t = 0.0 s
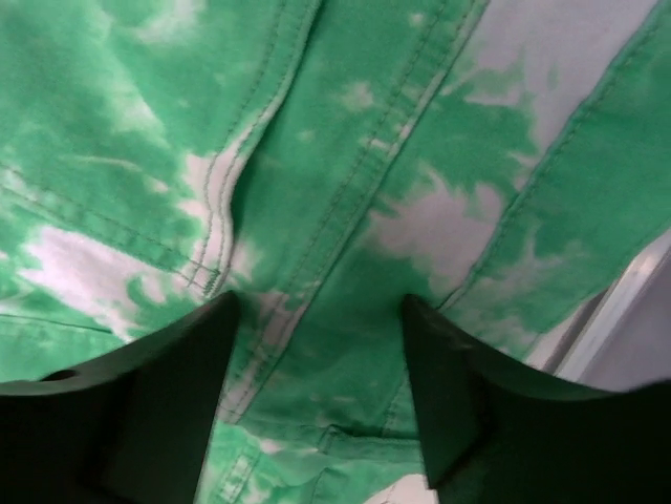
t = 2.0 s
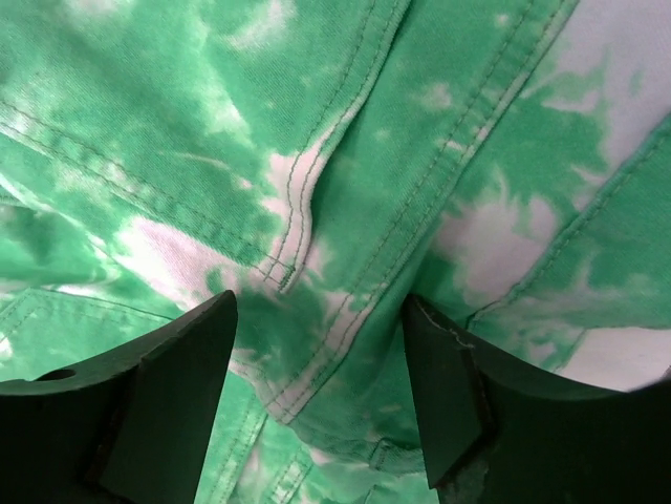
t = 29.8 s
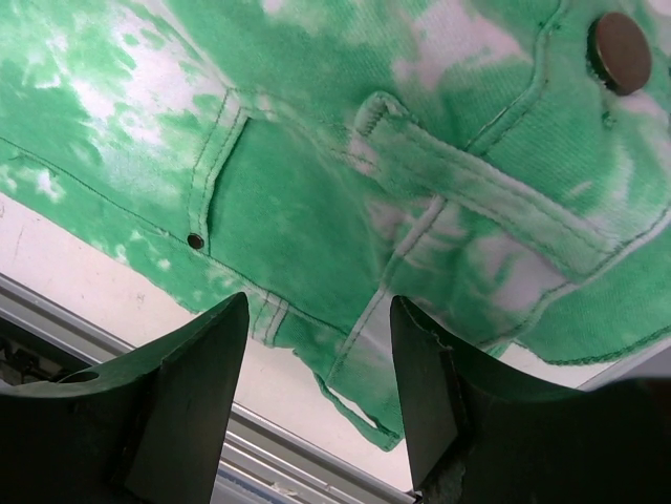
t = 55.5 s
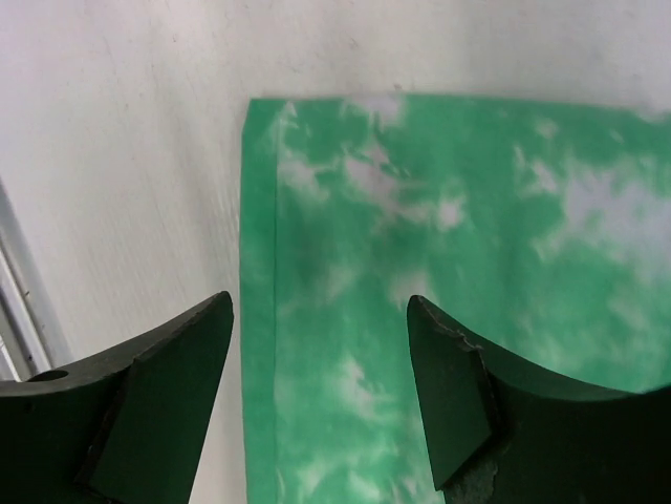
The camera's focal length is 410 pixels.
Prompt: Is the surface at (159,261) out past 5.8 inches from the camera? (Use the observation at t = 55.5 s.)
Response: yep

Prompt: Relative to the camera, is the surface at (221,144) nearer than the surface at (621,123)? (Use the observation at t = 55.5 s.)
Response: nope

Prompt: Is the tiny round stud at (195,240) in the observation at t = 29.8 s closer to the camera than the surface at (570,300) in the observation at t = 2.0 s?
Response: nope

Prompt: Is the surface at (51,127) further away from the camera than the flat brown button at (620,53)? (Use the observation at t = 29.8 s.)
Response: yep

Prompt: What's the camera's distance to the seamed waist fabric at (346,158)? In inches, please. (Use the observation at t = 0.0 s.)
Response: about 4.7 inches

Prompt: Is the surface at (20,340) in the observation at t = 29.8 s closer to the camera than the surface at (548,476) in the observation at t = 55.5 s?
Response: nope

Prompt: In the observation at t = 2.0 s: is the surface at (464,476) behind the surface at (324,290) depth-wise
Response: nope

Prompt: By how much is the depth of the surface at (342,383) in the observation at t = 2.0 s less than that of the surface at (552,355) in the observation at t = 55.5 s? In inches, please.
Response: 2.5 inches

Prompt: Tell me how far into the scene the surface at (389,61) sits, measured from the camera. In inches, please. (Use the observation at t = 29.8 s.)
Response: about 4.7 inches

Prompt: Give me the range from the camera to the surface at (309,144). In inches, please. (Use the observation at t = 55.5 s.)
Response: about 8.3 inches

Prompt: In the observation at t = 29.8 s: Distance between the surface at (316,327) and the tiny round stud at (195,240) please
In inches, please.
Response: about 2.5 inches

